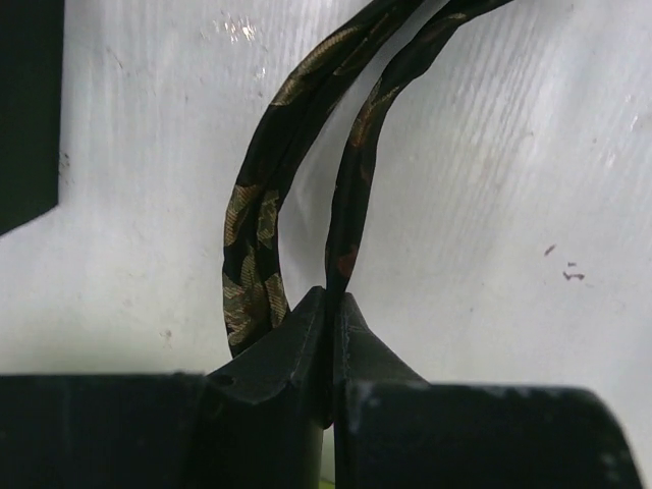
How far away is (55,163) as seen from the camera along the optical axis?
17.2cm

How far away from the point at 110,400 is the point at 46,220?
0.592 ft

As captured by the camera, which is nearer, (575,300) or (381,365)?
(381,365)

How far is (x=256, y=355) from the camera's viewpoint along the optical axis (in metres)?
0.090

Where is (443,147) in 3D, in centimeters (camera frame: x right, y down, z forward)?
(4.3, -3.5, 15.8)

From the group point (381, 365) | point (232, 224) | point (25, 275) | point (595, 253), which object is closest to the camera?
point (381, 365)

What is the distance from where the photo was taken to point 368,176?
151 mm

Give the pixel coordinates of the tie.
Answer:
(255, 234)

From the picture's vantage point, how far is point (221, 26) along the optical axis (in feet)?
0.489

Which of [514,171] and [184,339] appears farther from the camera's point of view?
[184,339]

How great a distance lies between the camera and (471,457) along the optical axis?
3.0cm

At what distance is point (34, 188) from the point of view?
163 millimetres

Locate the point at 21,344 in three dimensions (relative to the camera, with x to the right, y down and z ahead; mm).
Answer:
(-143, 47, 212)

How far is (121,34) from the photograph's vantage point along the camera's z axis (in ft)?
0.502

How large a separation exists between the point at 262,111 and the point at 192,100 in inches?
1.00

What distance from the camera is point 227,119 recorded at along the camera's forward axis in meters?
0.161

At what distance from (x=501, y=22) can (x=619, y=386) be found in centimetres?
16.6

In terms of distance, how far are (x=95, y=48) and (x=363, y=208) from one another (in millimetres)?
108
